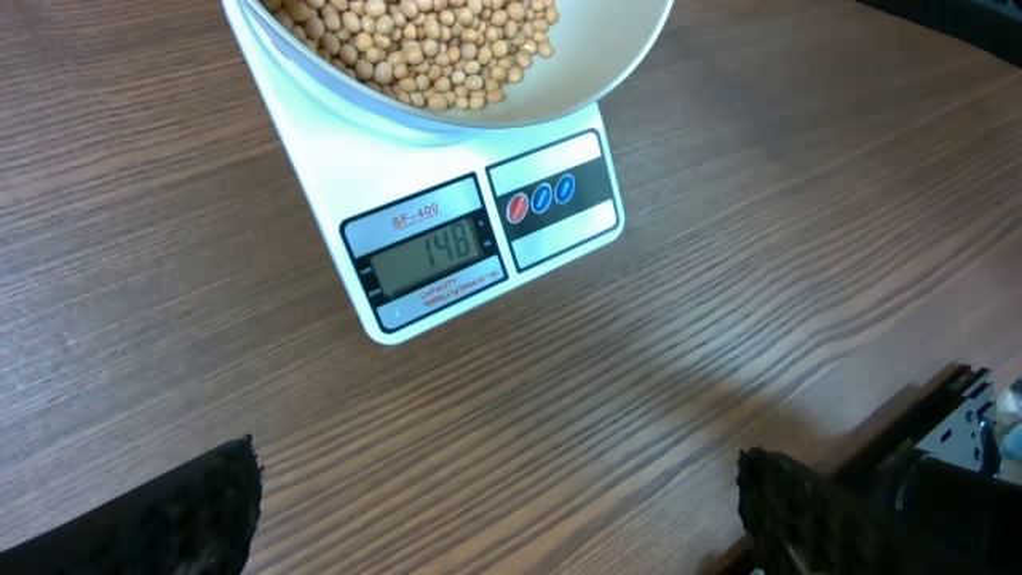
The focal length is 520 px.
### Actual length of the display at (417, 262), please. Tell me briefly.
Looks like 5.0 centimeters.

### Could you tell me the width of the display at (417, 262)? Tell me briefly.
roughly 2.0 centimeters

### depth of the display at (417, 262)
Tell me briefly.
The depth is 24.0 centimeters.

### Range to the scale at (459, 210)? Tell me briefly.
Around 24.4 centimeters.

